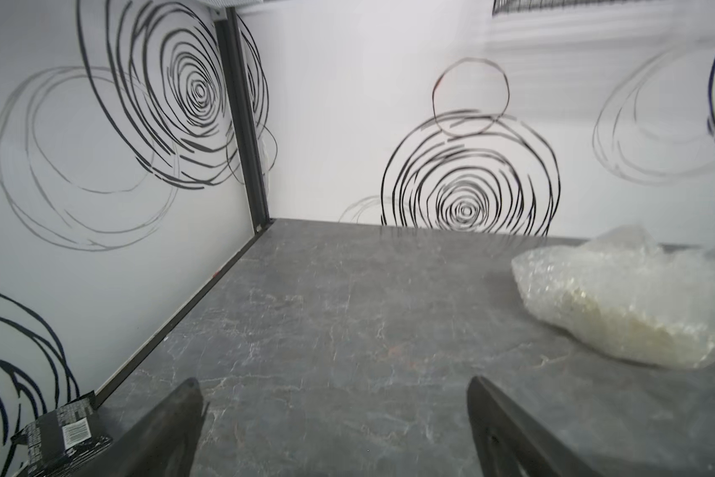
Q: Figure out whether the bubble wrap at [648, 304] lies left or right of the hand.
A: right
Q: In the direction the gripper is pointing, how far off is the bubble wrap at [648, 304] in centimetres? Round it. Write numbers in words.
A: twelve centimetres
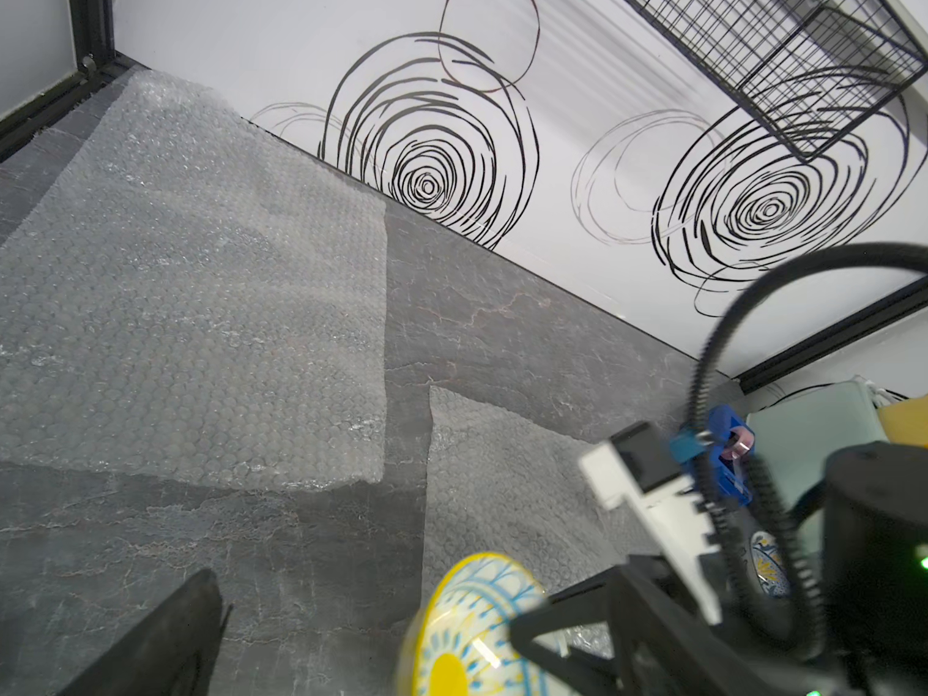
Q: Figure out whether the bubble wrap at [160, 336] lies left or right of the hand.
A: left
Q: In the direction the gripper is pointing, how far off is the bubble wrap at [160, 336] in centimetres? Round it. Write numbers in words.
A: twenty-two centimetres
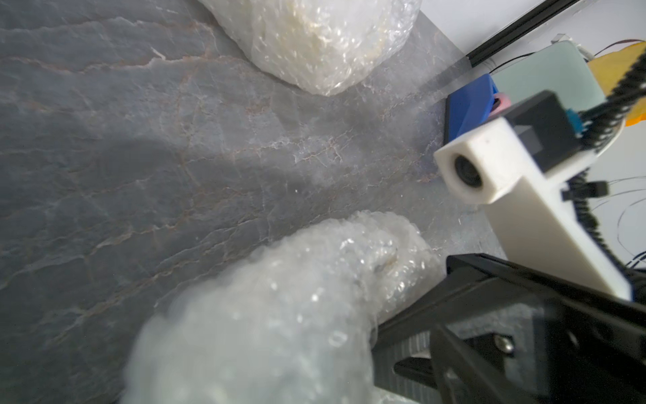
Q: In the direction the gripper is pointing, how far off is the bubble wrap at [319, 44] in centimetres? Round it. Write numbers in words.
A: seven centimetres
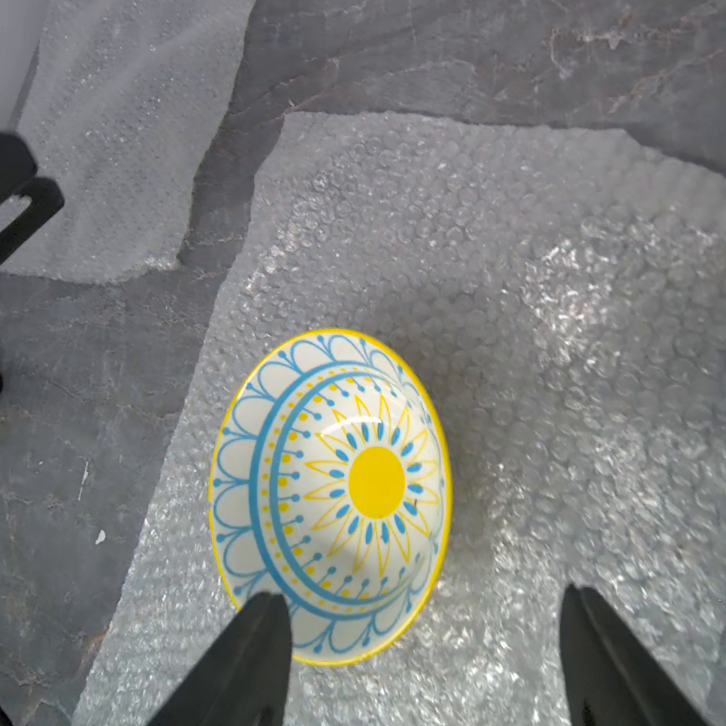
Q: In the direction the gripper is pointing, how far off is the bowl at [330, 484] in centimetres? Round it. Write numbers in words.
A: twelve centimetres
